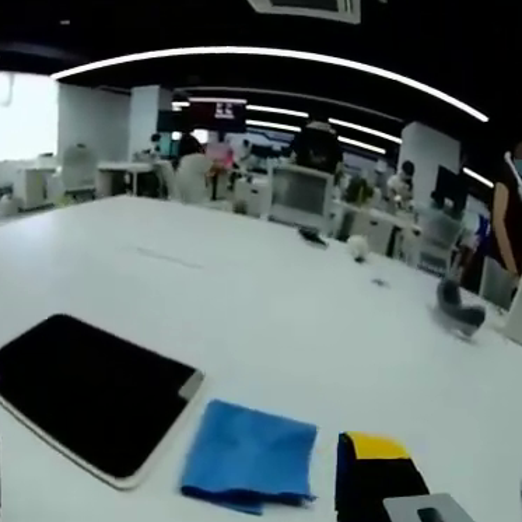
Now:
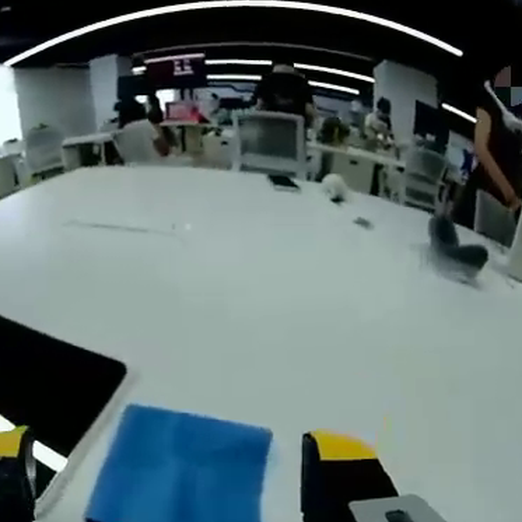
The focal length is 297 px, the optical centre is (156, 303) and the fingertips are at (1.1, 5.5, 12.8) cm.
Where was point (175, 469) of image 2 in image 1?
[249, 448]
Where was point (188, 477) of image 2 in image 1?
[258, 455]
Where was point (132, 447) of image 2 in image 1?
[216, 430]
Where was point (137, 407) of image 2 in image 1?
[219, 402]
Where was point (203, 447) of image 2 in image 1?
[269, 434]
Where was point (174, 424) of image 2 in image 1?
[247, 417]
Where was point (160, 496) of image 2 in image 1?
[238, 466]
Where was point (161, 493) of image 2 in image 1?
[239, 464]
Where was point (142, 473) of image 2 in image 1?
[224, 450]
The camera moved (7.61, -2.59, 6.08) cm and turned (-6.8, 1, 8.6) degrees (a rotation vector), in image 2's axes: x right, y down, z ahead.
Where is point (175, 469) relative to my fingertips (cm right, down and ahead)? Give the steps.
Match in image 1: (249, 448)
Lens distortion: too large to triangulate
Depth ≈ 16.8 cm
Right of the camera ≈ 1.2 cm
Down from the camera ≈ 10.6 cm
Offset = (right, down, depth) - fingertips = (1.2, 10.6, 16.8) - (1.1, 5.5, 12.8) = (0.1, 5.1, 4.0) cm
If I closed now, would that point be between the fingertips? no
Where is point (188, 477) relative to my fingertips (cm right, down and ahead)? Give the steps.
Match in image 1: (258, 455)
Lens distortion: significant, but it mostly cancels in the depth
Without the rotation = (258, 455) rotated by (6.8, -1, -8.6) degrees = (265, 397)
Shift in y = 397 - 477 = -80 px
Pixels from centre = 397 - 303 = 94 px
Depth = (focal length × move down - pixels from centre × move ahead) / shift = (297 × (-2.59) - 94 × 6.08) / (-80) = (-769.23 - 571.52) / (-80) = -1340.75 / (-80) = 16.8 cm
Right of the camera ≈ 2.1 cm
Down from the camera ≈ 11.3 cm
Offset = (right, down, depth) - fingertips = (2.1, 11.3, 16.8) - (1.1, 5.5, 12.8) = (1.0, 5.8, 4.0) cm
If I closed now, would that point be between the fingertips? no
